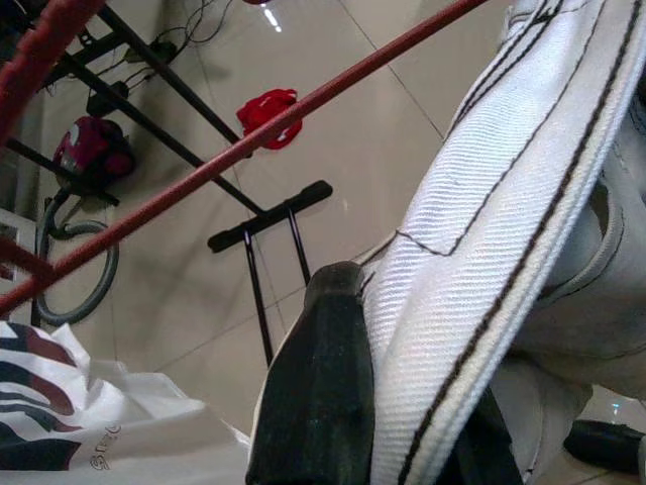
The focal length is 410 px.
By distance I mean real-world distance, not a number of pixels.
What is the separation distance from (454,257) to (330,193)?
963 mm

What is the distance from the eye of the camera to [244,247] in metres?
1.057

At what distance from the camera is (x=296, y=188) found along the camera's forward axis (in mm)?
1065

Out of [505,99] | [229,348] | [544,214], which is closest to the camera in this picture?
[544,214]

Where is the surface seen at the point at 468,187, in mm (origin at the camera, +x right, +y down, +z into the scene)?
(25, -9, 70)

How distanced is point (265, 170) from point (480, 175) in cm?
108.7

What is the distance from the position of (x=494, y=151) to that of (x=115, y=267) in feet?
4.307

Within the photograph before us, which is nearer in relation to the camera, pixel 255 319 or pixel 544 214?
pixel 544 214

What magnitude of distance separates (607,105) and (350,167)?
977mm

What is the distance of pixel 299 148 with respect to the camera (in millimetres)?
1106

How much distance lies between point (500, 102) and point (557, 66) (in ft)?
0.043

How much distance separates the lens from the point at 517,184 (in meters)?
0.065

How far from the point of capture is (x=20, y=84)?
0.124m

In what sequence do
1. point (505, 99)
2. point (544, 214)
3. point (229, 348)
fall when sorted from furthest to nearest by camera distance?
1. point (229, 348)
2. point (505, 99)
3. point (544, 214)

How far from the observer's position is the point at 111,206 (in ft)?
4.357

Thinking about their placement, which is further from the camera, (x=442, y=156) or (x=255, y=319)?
(x=255, y=319)

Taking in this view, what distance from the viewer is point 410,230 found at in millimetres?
72

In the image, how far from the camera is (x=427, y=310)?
0.062 metres

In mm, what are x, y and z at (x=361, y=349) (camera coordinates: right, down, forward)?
(5, 16, 61)

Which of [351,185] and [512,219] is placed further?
[351,185]

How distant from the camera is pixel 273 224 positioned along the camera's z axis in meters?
1.051

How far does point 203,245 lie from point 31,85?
1.017 meters

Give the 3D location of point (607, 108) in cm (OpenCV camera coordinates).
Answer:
(4.5, -2.1, 6.5)
